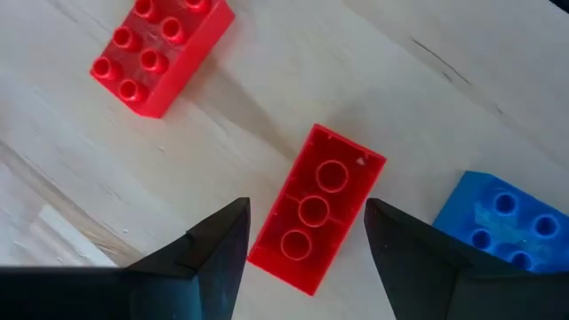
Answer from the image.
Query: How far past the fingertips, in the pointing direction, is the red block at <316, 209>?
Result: about 0.2 in
